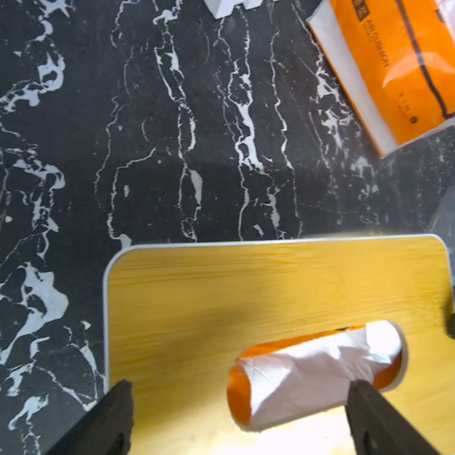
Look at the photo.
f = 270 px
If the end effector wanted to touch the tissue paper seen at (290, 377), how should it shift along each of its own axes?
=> 23mm right, 32mm down, 32mm forward
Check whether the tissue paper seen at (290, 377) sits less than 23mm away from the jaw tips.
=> no
